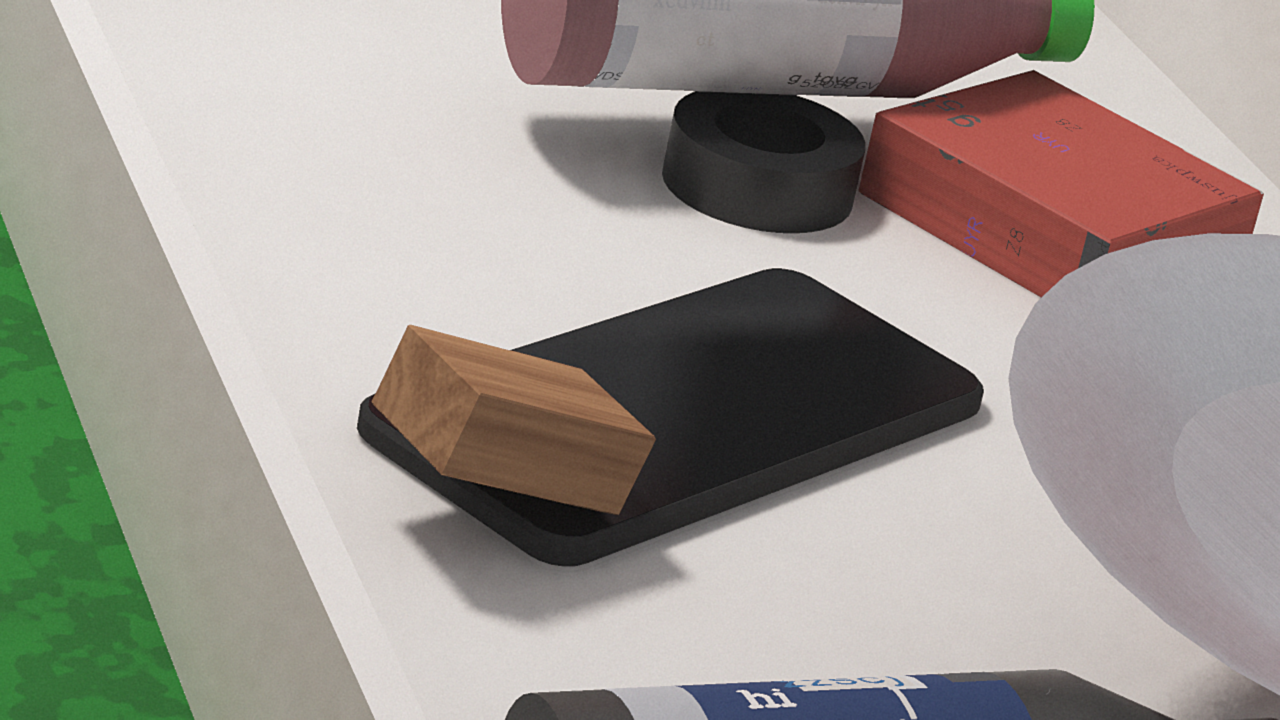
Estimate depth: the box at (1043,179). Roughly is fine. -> 103 cm
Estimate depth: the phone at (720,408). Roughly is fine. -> 92 cm
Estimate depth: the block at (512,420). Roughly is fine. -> 83 cm
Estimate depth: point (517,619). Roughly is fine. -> 83 cm
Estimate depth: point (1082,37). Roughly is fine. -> 108 cm
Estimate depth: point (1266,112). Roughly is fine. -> 112 cm
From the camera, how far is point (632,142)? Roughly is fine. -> 106 cm
